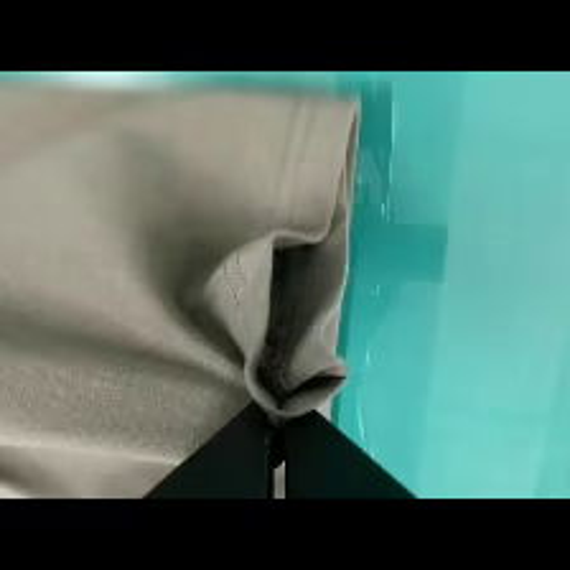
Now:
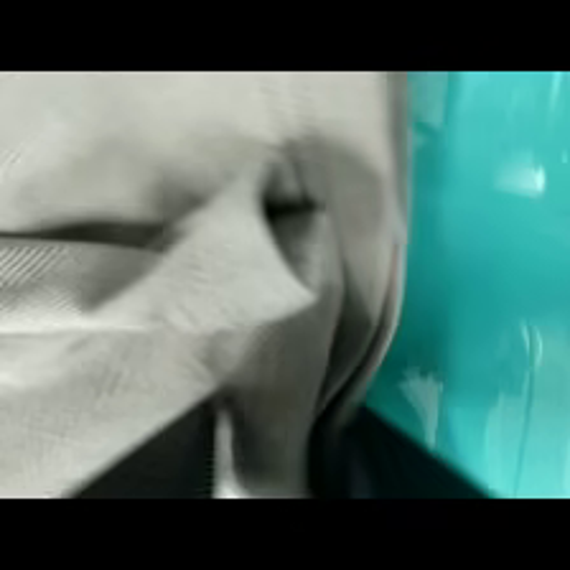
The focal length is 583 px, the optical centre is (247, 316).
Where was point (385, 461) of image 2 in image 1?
on the gripper
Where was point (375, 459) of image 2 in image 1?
on the gripper
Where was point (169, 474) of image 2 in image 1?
on the gripper
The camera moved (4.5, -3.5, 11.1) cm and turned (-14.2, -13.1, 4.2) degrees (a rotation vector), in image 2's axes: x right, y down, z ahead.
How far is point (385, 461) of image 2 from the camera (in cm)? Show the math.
Match in image 1: it moves with the camera, so can't triangulate
Depth ≈ 11.9 cm
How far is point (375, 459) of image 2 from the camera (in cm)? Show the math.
Match in image 1: it moves with the camera, so can't triangulate
Depth ≈ 12.2 cm
